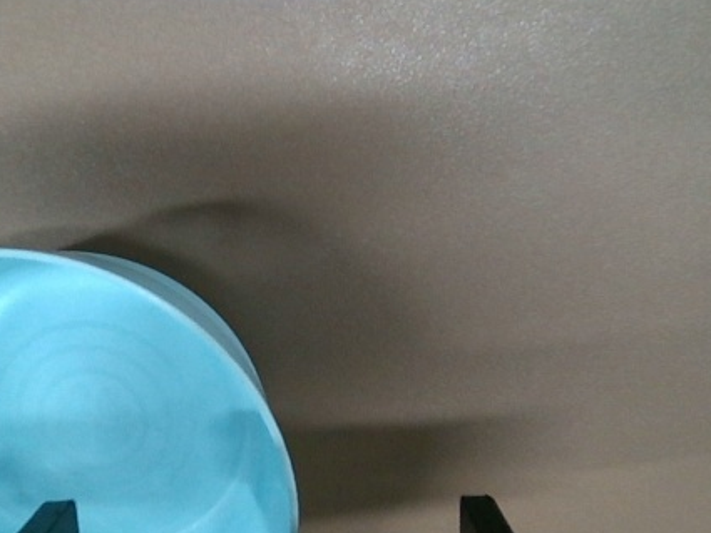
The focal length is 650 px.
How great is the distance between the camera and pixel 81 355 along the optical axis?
175 mm

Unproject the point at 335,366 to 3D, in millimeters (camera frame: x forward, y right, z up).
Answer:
(180, -6, -28)

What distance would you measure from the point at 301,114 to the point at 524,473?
0.392 ft

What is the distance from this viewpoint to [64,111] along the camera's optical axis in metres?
0.161

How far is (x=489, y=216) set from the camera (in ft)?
0.563

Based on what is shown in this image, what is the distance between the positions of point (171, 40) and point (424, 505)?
0.146 meters

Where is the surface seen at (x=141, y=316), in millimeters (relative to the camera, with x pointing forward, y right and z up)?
(173, -59, -14)

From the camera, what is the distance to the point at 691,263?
0.579 feet

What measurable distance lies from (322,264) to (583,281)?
0.229 feet

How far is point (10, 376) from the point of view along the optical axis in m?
0.175

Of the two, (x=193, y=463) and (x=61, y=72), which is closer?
(x=61, y=72)

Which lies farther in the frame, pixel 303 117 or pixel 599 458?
pixel 599 458

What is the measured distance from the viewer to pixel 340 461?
0.187m

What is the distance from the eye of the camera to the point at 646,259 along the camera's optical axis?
0.577ft

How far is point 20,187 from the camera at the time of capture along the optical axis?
0.165 m

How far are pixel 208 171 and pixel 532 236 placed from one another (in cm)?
8.6

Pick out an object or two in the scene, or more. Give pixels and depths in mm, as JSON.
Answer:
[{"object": "blue bowl", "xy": [27, 441], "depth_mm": 181}]
